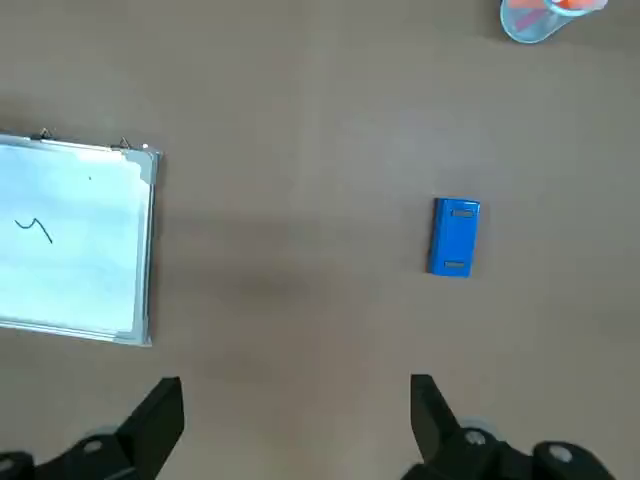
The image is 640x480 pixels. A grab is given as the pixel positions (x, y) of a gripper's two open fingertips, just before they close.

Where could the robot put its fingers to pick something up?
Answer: [[425, 234], [477, 239]]

